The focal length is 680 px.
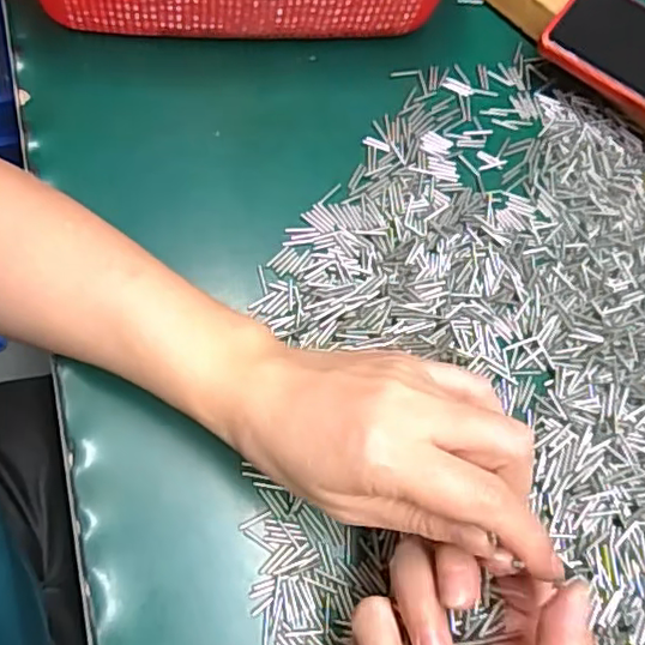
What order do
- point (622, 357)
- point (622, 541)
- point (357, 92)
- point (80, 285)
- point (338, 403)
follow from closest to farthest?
point (338, 403)
point (80, 285)
point (622, 541)
point (622, 357)
point (357, 92)

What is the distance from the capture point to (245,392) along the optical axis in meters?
0.28

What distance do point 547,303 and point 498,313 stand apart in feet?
0.09

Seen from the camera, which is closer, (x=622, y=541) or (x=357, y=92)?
(x=622, y=541)

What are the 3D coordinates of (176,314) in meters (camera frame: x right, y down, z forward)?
(-0.065, -0.004, 0.297)

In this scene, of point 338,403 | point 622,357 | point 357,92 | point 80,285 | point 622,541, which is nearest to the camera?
point 338,403

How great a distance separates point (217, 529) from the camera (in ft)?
1.08

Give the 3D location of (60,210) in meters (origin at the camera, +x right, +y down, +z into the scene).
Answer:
(-0.126, -0.054, 0.314)

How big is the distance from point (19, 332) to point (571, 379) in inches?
11.13

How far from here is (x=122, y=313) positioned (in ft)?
0.96

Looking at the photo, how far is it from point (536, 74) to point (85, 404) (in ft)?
1.13

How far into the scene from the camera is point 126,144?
1.268 ft

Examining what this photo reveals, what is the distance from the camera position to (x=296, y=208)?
0.39 m

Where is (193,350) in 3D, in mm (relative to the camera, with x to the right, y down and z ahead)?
(-56, 12, 289)

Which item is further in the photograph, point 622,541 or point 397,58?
point 397,58

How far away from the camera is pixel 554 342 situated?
0.38 metres

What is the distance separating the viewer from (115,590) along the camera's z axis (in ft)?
1.02

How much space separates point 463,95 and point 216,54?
0.515ft

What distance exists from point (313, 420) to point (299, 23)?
0.871 feet

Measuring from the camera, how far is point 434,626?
254mm

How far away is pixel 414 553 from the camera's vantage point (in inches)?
10.87

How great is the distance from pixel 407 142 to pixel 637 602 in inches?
10.62

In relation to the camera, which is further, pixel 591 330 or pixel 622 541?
pixel 591 330
